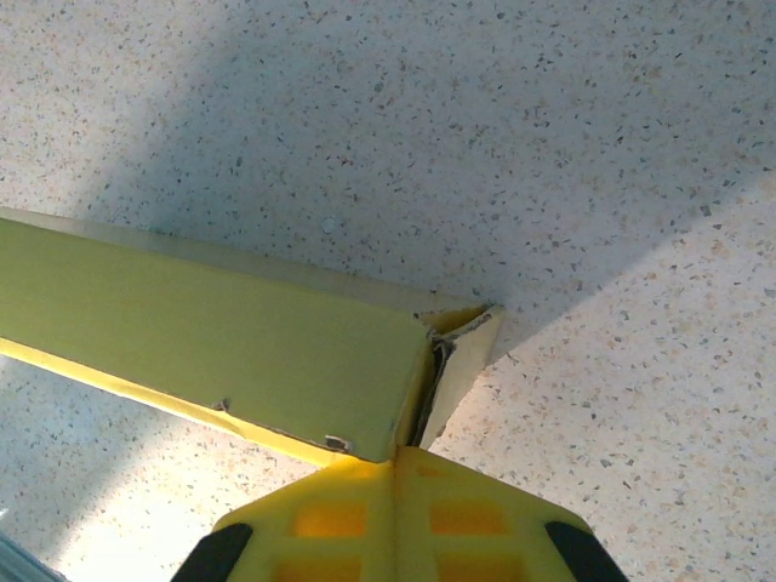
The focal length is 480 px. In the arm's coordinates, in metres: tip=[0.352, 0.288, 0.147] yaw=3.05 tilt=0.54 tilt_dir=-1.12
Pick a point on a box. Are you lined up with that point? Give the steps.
Box: at (313, 363)
Spot straight below the gripper: (481, 368)
Error right in the image ≈ -0.016 m
Error up in the image ≈ 0.022 m
Image right, in the arm's axes = (cos(yaw), sin(yaw)) = (cos(3.05), sin(3.05)) = (-0.996, 0.091)
Image up, in the arm's axes = (-sin(yaw), cos(yaw)) = (-0.091, -0.996)
Move = error right · image right + error up · image up = -0.016 · (-0.996, 0.091) + 0.022 · (-0.091, -0.996) = (0.014, -0.023) m
Goal = tip + move = (0.352, 0.288) + (0.014, -0.023) = (0.366, 0.265) m
Length of the move = √(0.014² + (-0.023)²) = 0.027 m
Lined up (within 0.02 m)? 0.027 ≥ 0.02, so no
